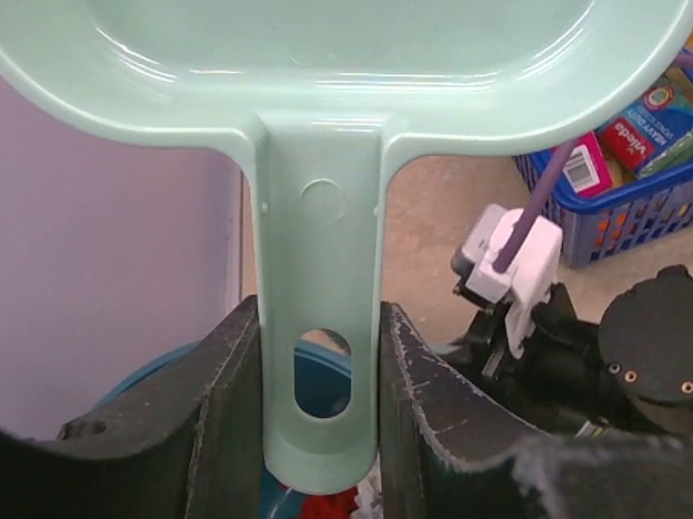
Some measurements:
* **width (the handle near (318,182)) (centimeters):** 2.5
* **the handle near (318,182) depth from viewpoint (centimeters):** 12.0
